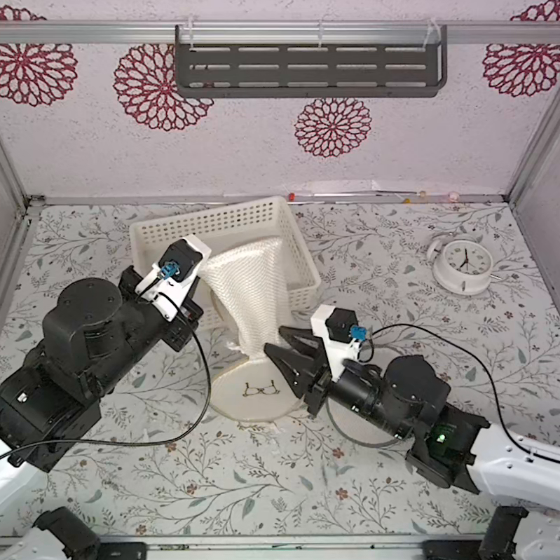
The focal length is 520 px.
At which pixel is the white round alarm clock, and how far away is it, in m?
(462, 267), 1.058 m
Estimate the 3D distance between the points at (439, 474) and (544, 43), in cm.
85.0
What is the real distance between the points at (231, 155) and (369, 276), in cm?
41.3
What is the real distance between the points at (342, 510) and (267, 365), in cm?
29.6
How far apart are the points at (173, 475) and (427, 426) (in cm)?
44.5
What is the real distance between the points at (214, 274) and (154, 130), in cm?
63.8
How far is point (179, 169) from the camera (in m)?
1.214
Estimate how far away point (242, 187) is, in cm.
125.8
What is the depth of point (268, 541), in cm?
78.4
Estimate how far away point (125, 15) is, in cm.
94.7
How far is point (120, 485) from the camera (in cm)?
83.3
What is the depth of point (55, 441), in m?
0.462
